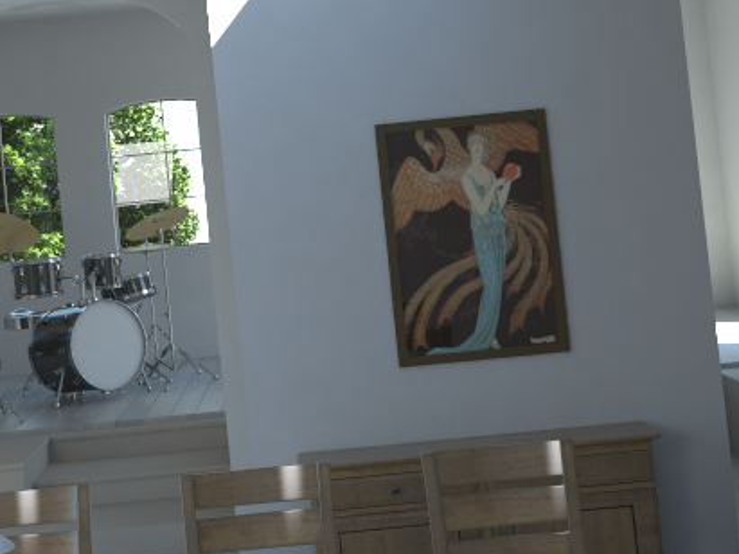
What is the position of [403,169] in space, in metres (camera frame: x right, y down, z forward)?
(0.15, -0.46, 6.90)

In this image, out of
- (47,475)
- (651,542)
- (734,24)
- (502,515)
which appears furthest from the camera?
(734,24)

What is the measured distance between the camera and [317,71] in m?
6.86

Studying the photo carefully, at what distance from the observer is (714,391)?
7.02 meters

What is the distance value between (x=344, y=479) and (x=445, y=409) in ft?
1.98

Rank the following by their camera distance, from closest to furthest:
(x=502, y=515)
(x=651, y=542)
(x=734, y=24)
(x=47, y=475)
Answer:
(x=502, y=515), (x=651, y=542), (x=47, y=475), (x=734, y=24)

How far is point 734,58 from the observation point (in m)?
12.6

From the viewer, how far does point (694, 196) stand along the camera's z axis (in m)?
6.96

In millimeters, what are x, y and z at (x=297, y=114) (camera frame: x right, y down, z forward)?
(-310, -703, 6867)

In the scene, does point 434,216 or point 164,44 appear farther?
point 164,44

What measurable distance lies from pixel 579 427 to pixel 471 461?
2041mm

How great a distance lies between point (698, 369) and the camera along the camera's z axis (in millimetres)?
7007

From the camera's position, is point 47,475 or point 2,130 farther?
point 2,130

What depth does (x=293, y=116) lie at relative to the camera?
6867mm

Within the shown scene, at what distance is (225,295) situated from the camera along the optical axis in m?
8.17

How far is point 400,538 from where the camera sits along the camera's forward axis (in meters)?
6.65

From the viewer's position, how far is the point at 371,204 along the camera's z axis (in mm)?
6903

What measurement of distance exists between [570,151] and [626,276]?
581 mm

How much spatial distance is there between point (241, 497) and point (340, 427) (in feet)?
6.49

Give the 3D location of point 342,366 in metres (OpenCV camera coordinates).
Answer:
(-0.12, 0.38, 6.94)

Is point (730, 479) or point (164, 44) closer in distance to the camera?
point (730, 479)

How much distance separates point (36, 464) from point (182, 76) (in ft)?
15.6

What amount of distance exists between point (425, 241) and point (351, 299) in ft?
1.32
